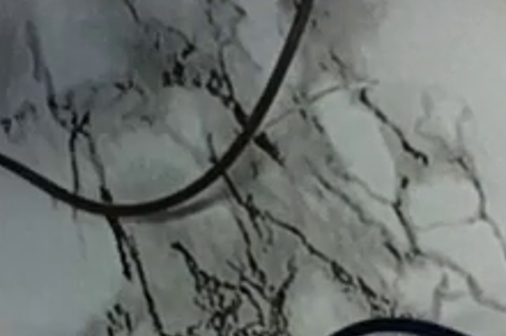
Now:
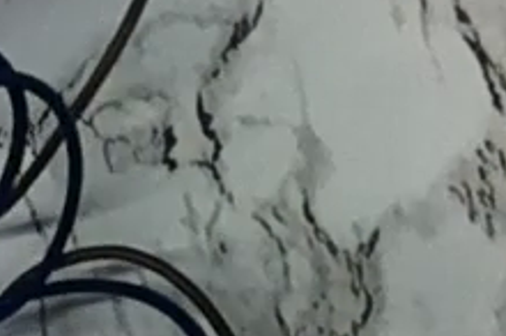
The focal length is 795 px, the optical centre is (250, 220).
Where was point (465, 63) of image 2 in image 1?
[104, 237]
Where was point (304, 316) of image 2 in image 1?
out of view
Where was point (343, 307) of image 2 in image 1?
out of view
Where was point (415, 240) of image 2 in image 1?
out of view
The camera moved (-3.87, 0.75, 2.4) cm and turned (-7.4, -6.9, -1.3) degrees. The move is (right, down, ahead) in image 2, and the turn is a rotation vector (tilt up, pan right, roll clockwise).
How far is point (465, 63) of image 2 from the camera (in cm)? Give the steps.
In image 1: (104, 237)
Lens distortion: too large to triangulate
Estimated depth ≈ 10.8 cm
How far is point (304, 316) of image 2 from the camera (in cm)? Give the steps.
In image 1: out of view, so can't triangulate
Estimated depth ≈ 10.7 cm
